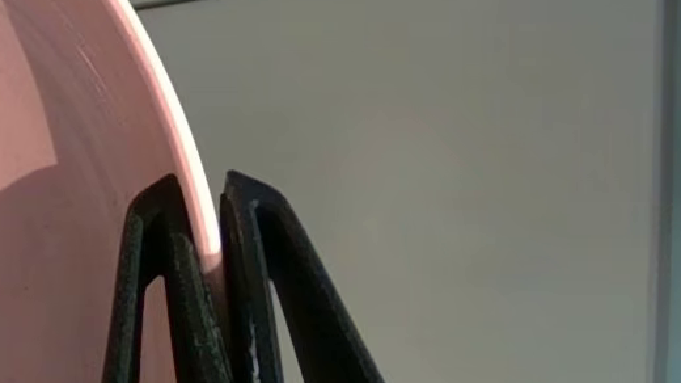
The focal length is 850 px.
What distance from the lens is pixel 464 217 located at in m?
0.336

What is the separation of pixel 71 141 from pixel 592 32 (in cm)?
20.9

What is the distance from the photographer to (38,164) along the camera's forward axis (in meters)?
0.154

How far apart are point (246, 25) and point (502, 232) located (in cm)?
13.8

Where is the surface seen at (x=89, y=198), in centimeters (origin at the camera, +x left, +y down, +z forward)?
(4.6, 0.1, 15.0)

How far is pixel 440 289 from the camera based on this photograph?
344mm

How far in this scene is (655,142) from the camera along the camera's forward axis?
303 mm

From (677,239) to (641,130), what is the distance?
3.7 cm

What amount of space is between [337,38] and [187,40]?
7.6 centimetres

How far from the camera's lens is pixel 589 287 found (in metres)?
0.317

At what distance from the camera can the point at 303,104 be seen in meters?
0.365

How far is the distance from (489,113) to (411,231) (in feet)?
0.176

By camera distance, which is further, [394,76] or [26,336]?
[394,76]

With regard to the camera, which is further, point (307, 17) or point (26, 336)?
point (307, 17)

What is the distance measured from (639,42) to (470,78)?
0.055 m

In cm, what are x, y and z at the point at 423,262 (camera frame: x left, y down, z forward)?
(-3.0, 2.9, 34.6)

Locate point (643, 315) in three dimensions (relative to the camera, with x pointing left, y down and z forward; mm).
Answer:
(-98, 42, 310)

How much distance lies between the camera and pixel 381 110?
349mm

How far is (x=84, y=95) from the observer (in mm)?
147

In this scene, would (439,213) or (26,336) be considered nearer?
(26,336)

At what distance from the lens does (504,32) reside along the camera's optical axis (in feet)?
1.059
